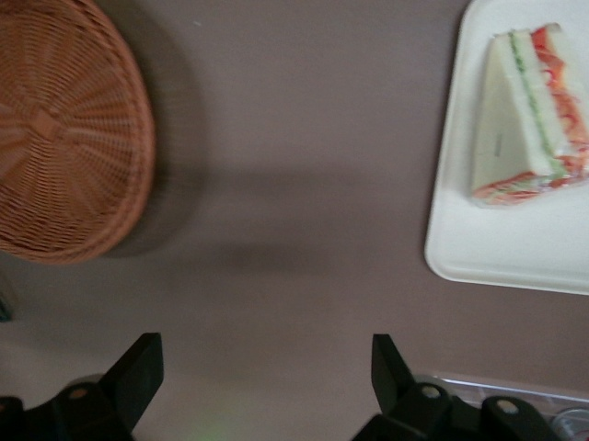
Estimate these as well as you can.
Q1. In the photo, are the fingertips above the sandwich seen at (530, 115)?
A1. no

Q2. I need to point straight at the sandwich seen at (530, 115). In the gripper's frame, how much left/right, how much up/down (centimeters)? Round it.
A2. right: 19 centimeters, up: 12 centimeters

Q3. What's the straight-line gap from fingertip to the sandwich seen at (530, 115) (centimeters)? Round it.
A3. 25 centimeters

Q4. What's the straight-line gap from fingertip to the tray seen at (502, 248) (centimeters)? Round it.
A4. 29 centimeters

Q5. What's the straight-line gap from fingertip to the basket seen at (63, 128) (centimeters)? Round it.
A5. 36 centimeters

